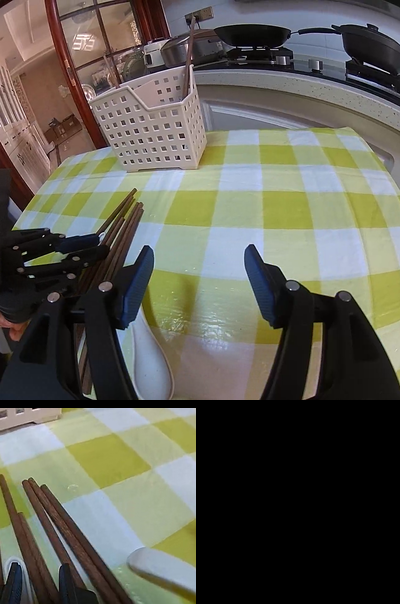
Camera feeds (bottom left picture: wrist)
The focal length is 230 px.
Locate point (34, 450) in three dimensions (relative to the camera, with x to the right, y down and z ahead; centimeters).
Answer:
(-5.5, -4.9, 19.3)

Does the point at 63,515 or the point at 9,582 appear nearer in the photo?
the point at 9,582

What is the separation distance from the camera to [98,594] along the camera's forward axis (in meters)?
0.125

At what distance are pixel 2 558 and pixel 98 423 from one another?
169 mm

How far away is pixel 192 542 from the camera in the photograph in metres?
0.158

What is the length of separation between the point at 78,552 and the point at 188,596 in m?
0.077

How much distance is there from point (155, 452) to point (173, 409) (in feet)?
0.386

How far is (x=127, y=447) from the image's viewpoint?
8.39 inches

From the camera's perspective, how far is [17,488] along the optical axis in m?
0.165

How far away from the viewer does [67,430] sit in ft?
0.717

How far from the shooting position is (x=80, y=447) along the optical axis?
20.4cm

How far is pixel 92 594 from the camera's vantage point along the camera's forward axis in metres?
0.096

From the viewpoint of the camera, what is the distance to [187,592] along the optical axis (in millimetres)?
131

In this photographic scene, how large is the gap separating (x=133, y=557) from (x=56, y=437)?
0.133 m

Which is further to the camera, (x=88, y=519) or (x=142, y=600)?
(x=88, y=519)

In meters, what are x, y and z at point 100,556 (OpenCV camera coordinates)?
(0.002, 0.031, 0.140)

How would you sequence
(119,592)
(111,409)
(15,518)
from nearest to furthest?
(119,592) → (15,518) → (111,409)

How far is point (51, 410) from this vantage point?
217 millimetres

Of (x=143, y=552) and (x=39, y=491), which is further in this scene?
(x=39, y=491)

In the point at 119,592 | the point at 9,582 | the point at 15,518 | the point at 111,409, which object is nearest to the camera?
the point at 9,582

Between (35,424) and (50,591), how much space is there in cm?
17.1

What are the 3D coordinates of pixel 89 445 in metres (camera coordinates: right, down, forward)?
(-0.007, -0.056, 0.208)

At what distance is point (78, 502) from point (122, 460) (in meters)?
0.063
